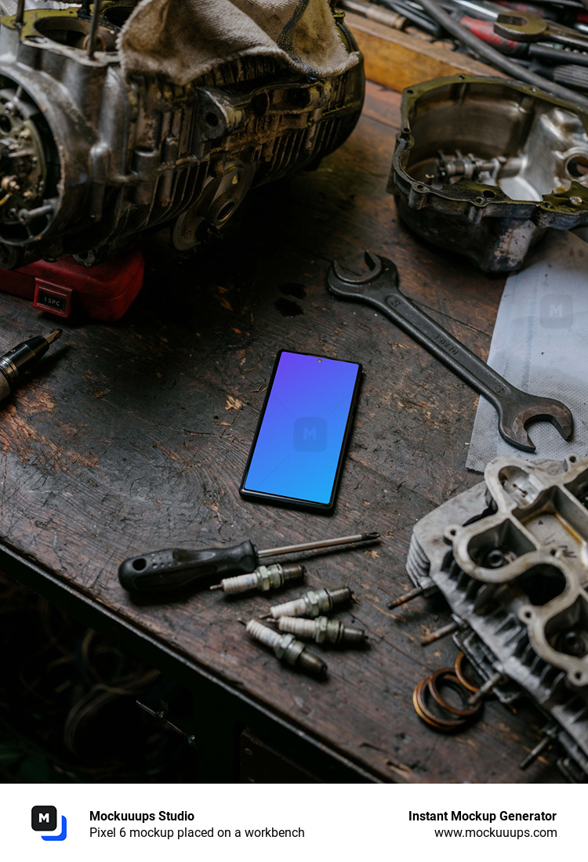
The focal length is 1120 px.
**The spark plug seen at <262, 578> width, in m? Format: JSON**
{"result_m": 0.020}

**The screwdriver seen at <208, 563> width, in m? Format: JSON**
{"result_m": 0.027}

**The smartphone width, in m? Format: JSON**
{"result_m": 0.079}

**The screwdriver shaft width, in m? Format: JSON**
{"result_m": 0.005}

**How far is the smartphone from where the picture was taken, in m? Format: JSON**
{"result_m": 0.987}

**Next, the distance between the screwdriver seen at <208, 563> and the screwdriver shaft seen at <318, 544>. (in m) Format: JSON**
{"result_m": 0.093}

